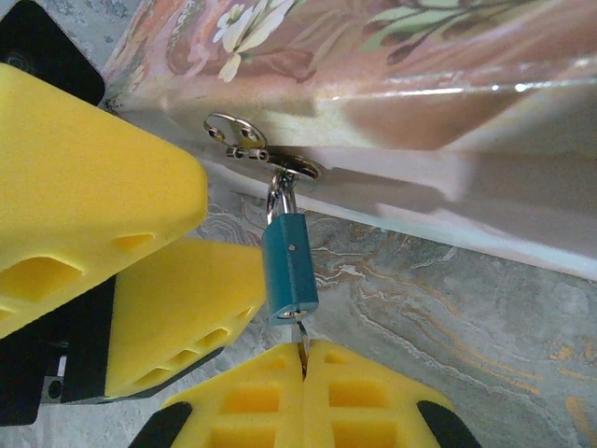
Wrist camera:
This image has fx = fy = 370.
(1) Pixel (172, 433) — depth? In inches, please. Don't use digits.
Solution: two inches
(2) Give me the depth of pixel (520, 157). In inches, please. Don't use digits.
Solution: two inches
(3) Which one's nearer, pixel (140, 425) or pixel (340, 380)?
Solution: pixel (340, 380)
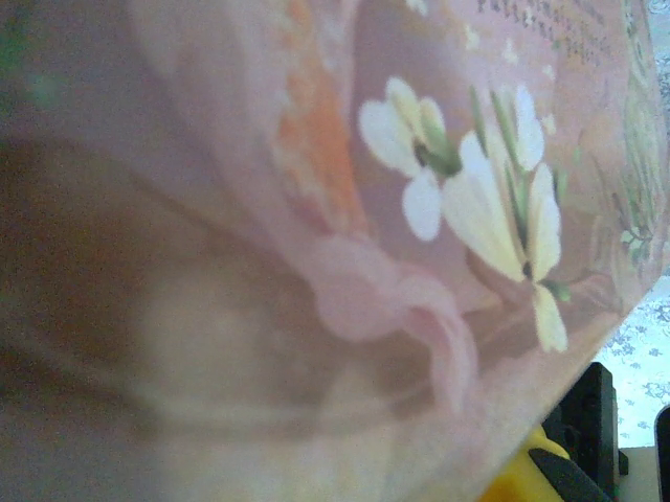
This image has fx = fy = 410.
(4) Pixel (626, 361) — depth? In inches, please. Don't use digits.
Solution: twenty-three inches
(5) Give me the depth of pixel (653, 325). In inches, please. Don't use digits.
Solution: twenty-two inches
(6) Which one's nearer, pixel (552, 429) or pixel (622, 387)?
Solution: pixel (552, 429)
